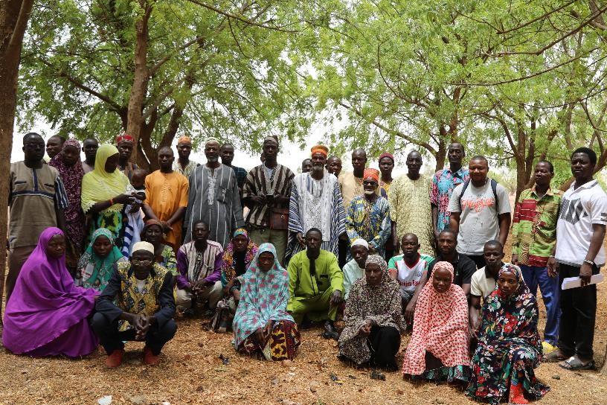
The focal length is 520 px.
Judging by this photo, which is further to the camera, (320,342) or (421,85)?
(421,85)

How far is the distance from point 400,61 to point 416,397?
237 inches

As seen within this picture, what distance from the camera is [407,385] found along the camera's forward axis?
4.84m

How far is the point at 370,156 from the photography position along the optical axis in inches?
548

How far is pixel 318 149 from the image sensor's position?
7.02 meters

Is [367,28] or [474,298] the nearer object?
[474,298]

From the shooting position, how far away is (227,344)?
228 inches

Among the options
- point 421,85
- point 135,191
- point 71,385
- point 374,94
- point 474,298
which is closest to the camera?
point 71,385

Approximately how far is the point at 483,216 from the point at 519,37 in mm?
1966

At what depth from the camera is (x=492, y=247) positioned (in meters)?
5.04

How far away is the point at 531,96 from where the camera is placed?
8924mm

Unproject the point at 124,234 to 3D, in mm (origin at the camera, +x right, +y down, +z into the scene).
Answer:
(-2214, 400, 6451)

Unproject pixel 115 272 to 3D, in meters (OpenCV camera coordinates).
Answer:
(-1.82, 0.68, 5.07)

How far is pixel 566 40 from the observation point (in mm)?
11829

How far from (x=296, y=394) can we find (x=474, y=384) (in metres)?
1.60

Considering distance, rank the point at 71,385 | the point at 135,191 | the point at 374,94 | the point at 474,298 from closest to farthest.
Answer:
1. the point at 71,385
2. the point at 474,298
3. the point at 135,191
4. the point at 374,94

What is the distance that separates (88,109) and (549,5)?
12232 mm

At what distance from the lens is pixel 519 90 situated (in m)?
8.80

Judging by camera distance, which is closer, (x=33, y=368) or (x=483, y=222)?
(x=33, y=368)

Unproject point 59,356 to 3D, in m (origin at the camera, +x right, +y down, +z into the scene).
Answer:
(-2.35, 1.48, 5.04)

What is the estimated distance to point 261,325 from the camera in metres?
5.49

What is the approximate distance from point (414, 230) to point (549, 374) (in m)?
2.36

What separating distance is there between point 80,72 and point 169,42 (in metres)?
2.54
